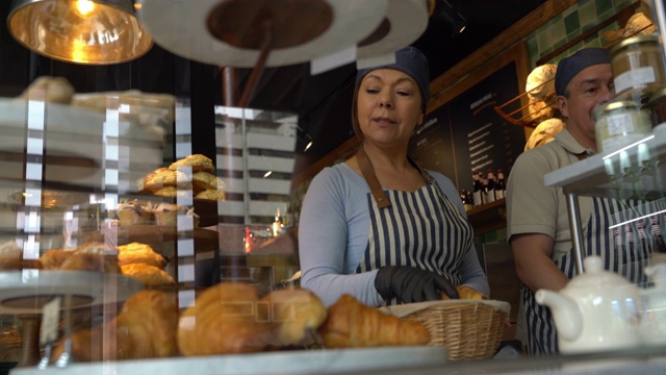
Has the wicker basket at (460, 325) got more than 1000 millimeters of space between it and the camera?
Yes

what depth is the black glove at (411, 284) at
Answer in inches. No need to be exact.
96

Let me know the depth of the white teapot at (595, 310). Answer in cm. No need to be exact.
222

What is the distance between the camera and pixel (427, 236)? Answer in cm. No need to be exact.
278

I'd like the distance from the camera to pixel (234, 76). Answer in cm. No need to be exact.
239

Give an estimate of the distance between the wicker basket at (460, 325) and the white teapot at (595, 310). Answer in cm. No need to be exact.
27

